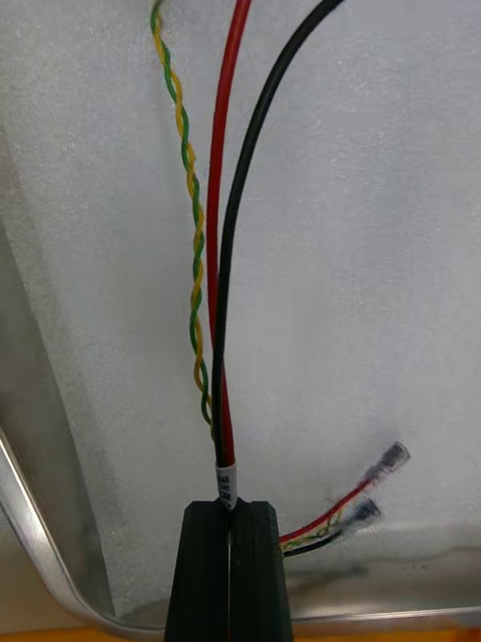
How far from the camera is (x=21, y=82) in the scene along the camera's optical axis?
96mm

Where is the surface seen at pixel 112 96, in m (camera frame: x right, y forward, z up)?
(-0.030, 0.098, 0.056)

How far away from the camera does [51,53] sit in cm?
9.4

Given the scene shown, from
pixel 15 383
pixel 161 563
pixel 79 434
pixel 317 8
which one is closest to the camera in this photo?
pixel 317 8

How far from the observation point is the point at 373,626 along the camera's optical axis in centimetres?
15.2

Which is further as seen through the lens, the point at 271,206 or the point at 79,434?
the point at 79,434

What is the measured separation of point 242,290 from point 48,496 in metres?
0.096

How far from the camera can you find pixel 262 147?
0.103 meters

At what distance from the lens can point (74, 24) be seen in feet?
0.299

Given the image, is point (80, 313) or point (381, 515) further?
point (381, 515)

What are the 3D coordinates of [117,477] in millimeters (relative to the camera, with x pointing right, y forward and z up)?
(-44, 151, -60)

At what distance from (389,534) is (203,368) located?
107mm

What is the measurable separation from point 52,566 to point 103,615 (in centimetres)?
3.2

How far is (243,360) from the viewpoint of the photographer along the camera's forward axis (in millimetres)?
129

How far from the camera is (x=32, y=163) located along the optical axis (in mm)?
104

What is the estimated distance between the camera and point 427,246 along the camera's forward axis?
11.3 centimetres

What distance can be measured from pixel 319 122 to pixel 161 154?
41 mm
